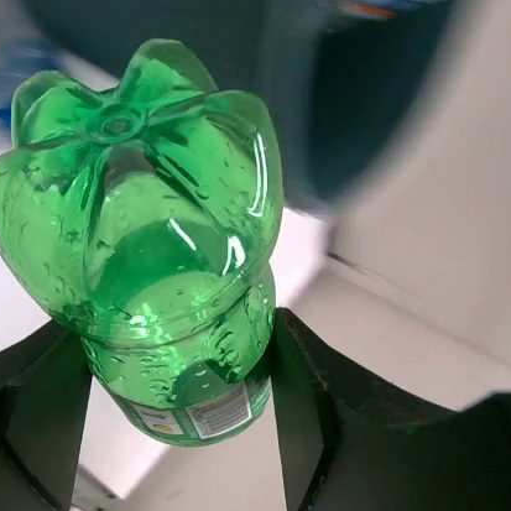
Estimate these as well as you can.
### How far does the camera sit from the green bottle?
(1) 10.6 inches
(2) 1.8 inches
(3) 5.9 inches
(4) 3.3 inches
4

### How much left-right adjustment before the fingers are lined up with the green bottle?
0.2 inches to the left

